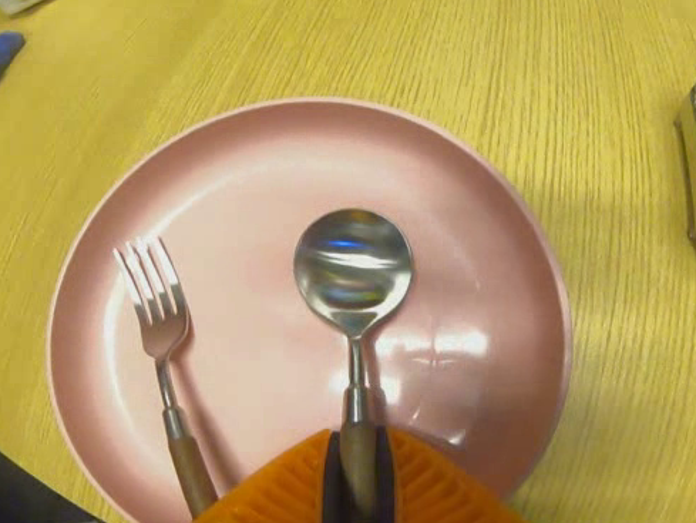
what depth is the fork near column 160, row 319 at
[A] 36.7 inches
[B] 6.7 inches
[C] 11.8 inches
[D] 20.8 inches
B
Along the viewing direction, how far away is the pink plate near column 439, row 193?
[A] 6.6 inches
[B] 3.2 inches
A
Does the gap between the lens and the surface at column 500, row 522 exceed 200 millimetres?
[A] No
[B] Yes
A
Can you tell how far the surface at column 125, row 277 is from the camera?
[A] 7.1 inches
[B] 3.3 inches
A
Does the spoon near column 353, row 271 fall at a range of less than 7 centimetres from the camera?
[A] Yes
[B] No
B
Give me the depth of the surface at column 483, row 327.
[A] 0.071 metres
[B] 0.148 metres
B
